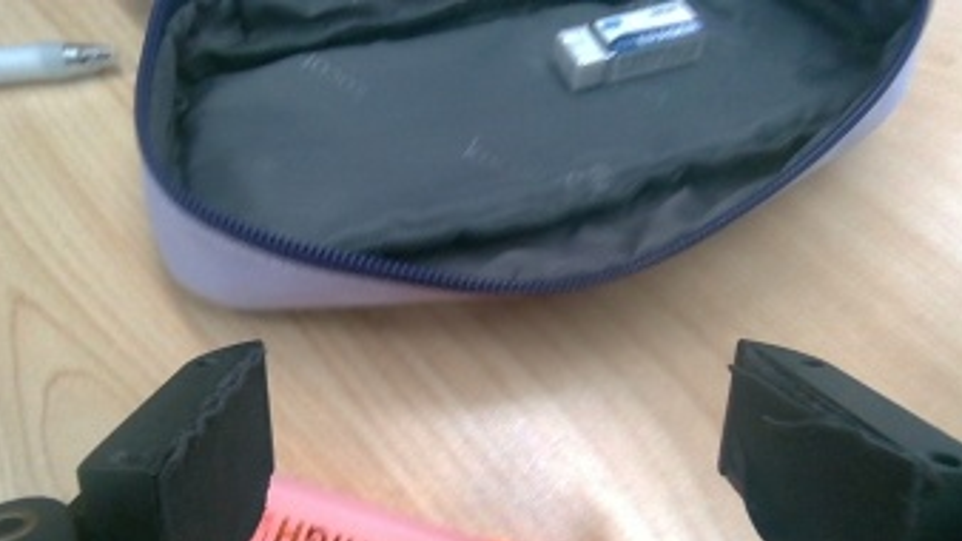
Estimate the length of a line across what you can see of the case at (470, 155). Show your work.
Real size ≈ 15.4 cm
Edge pixels: (143, 155), (832, 155)
Size in pixels = 832 − 143 = 689 px
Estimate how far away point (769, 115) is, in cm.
17.4
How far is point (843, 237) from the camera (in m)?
0.177
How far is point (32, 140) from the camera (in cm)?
19.7
